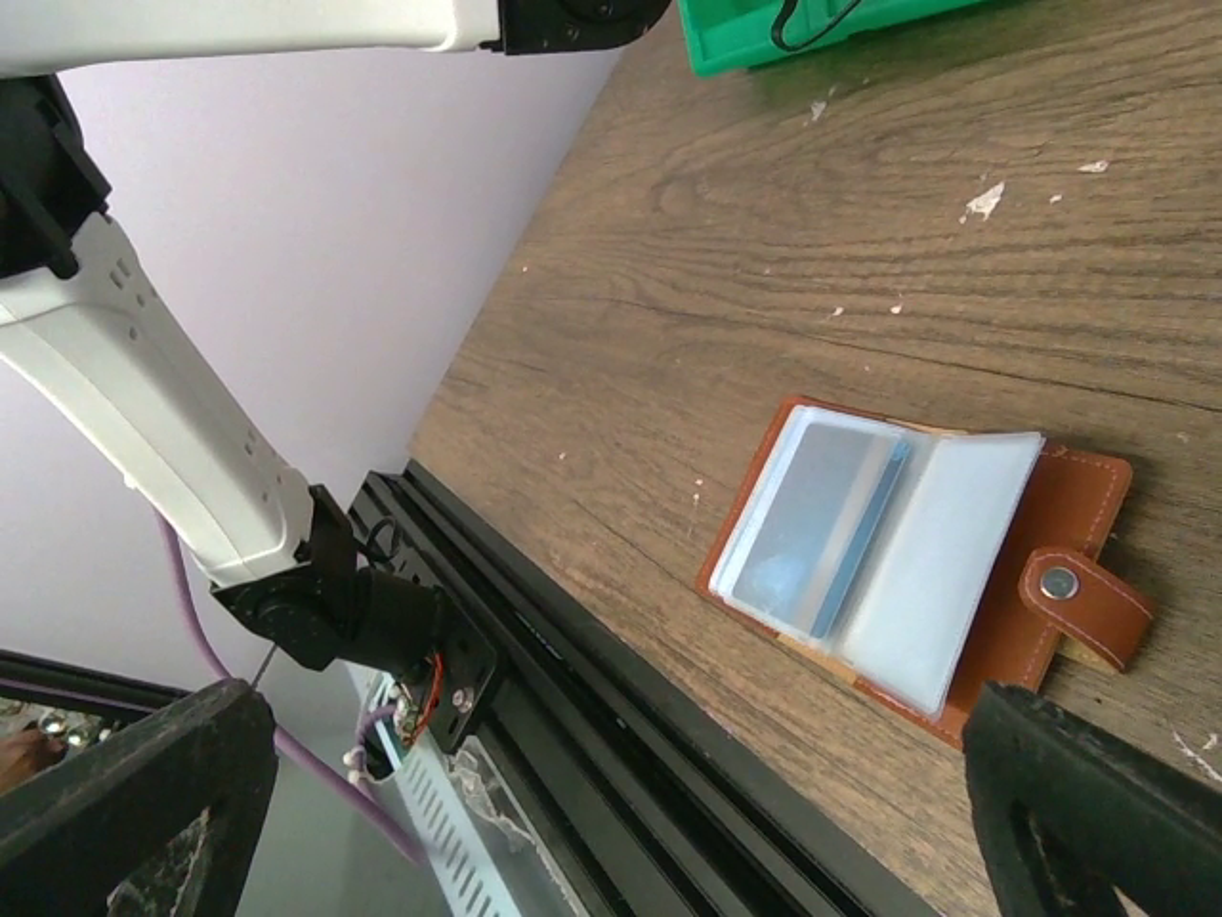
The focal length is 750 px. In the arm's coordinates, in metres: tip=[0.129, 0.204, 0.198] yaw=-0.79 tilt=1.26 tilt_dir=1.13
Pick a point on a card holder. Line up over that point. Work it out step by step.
Card holder: at (1045, 591)
Spot straight below the gripper: (1136, 894)
Offset right in the picture ~ 0.015 m (measured in the arm's xy plane; from this camera angle, the point appears left of the landing spot)
Offset up in the picture ~ 0.073 m
Picture right, in the arm's axes = (cos(yaw), sin(yaw)) = (cos(-0.79), sin(-0.79)) = (0.704, -0.710)
Picture up, in the arm's axes = (-sin(yaw), cos(yaw)) = (0.710, 0.704)
Move = offset right * picture right + offset up * picture up = 0.015 * (0.704, -0.710) + 0.073 * (0.710, 0.704) = (0.062, 0.041) m
Target = tip + move = (0.129, 0.204) + (0.062, 0.041) = (0.191, 0.245) m
Length of the move = sqrt(0.062**2 + 0.041**2) = 0.074 m
Lined up to begin with (within 0.02 m)? 0.074 >= 0.02, so no
